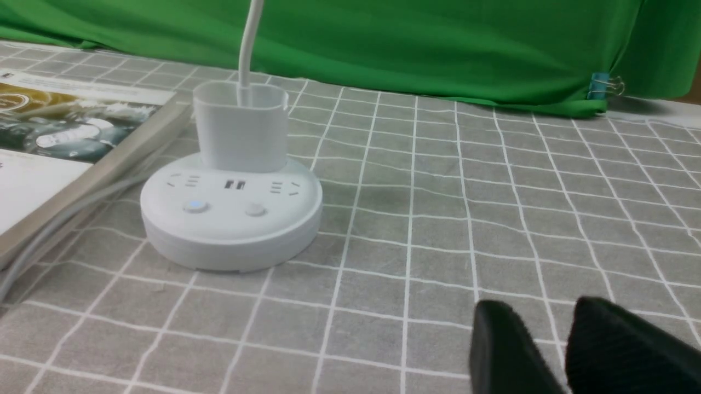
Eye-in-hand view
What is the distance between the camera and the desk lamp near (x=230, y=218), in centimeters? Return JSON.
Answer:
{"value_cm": 34.6}
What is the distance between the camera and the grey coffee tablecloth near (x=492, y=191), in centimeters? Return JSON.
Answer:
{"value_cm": 46.6}
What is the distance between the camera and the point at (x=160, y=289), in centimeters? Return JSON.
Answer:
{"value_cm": 32.5}
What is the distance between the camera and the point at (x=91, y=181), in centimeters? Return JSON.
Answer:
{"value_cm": 37.4}
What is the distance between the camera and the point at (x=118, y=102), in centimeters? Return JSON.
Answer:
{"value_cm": 45.9}
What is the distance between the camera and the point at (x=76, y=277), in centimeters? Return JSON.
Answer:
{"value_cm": 32.5}
